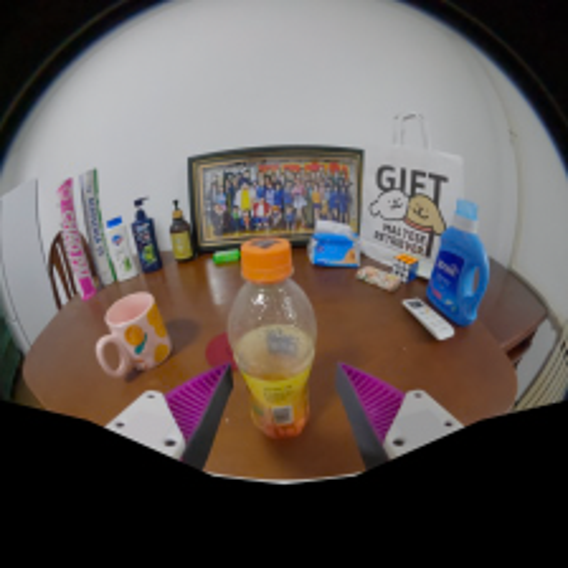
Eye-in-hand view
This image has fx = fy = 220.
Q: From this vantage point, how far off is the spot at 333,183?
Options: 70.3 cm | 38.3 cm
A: 70.3 cm
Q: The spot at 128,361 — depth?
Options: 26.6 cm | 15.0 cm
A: 26.6 cm
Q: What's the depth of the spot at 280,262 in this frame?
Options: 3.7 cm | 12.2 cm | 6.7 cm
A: 12.2 cm
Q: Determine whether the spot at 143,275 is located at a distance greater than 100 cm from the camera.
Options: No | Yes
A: No
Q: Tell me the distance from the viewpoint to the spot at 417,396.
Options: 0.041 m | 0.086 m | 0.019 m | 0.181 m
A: 0.086 m
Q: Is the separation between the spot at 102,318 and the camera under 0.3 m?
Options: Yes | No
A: No
